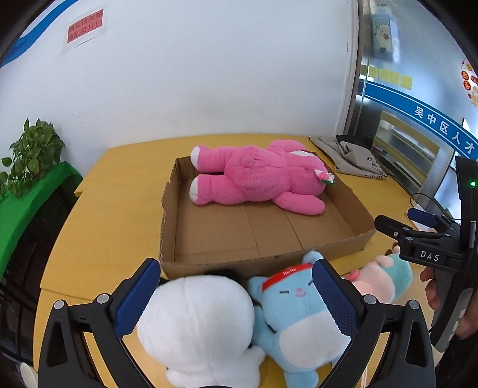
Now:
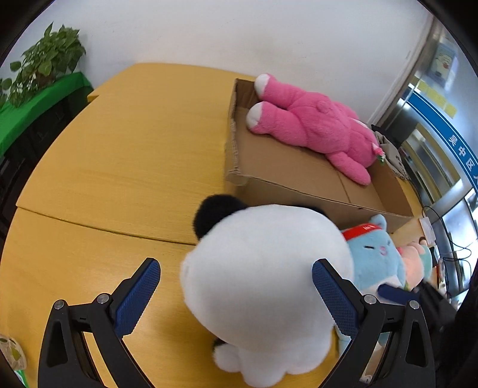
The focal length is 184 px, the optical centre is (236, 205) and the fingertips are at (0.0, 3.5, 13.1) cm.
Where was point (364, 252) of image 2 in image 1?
[278, 298]
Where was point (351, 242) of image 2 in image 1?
[268, 290]
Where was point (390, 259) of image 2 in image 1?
[308, 299]
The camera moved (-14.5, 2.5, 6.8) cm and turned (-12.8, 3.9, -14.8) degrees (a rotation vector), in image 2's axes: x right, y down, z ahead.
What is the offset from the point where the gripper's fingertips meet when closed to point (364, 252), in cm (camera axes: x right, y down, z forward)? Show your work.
Same point in image 1: (278, 298)
Lens distortion: too large to triangulate
Depth by eye ≈ 18.4 cm
Right of the camera ≈ 15.9 cm
Down from the camera ≈ 5.9 cm
From the fingertips = (right, down, depth) − fingertips = (15.9, 5.9, 18.4) − (0.0, 3.5, 13.1) = (15.9, 2.4, 5.3) cm
Between the fingers? no
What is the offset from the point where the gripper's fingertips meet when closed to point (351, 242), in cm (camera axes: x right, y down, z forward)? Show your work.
Same point in image 1: (268, 290)
Lens distortion: too large to triangulate
Depth by eye ≈ 20.2 cm
Right of the camera ≈ 15.0 cm
Down from the camera ≈ 4.7 cm
From the fingertips = (right, down, depth) − fingertips = (15.0, 4.7, 20.2) − (0.0, 3.5, 13.1) = (15.0, 1.2, 7.1) cm
Between the fingers? no
